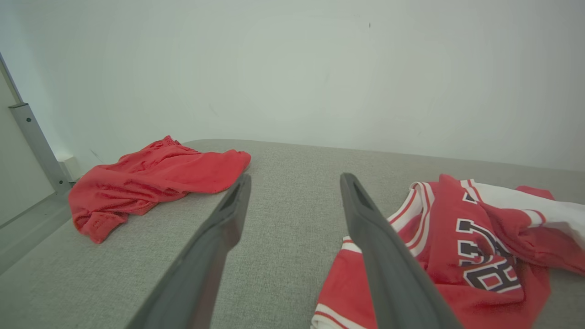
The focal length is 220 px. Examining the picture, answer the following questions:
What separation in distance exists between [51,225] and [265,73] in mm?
833

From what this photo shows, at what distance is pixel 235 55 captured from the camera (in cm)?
56.7

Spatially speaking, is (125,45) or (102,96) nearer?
(125,45)

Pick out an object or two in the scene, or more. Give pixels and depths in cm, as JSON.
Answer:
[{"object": "jersey", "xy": [461, 242], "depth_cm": 18.4}]

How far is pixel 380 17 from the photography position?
0.499 meters

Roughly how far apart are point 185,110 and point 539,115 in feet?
3.192

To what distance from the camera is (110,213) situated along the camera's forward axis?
26.0 centimetres

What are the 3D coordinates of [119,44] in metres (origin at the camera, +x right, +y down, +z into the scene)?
(-0.468, -0.352, 0.575)

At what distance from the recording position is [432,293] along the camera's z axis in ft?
0.184

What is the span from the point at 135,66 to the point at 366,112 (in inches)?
25.66

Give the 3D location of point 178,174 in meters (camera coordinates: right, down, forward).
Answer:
(-0.156, 0.000, 0.302)

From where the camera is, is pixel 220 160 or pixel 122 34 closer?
pixel 220 160

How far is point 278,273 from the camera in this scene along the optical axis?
0.700 ft

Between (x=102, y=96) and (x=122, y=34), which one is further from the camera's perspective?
(x=102, y=96)

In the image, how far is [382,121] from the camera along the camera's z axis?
607 mm

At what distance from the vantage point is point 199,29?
545 millimetres

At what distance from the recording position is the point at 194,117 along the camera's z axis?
0.653m

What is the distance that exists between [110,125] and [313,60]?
662mm
